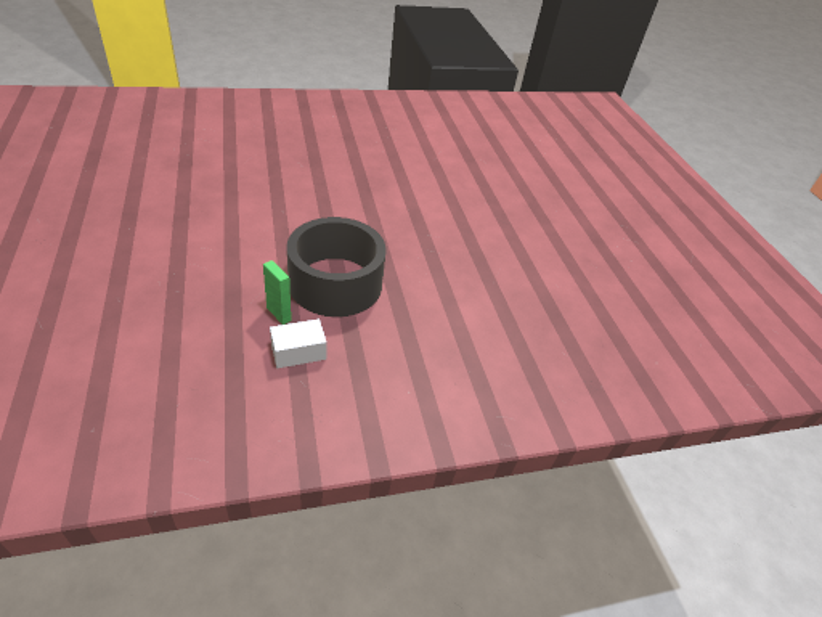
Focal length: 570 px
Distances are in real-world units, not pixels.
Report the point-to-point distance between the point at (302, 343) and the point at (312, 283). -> 61 mm.
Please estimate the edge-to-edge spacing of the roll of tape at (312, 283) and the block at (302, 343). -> 26 mm.
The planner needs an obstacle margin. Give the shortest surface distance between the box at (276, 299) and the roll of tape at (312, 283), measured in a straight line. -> 18 mm.
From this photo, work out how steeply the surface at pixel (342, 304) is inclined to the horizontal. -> 90°.
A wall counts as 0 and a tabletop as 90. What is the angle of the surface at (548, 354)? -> 90°.
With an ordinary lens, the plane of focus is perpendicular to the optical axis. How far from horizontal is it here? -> 45°.
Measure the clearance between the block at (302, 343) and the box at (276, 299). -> 21 mm.
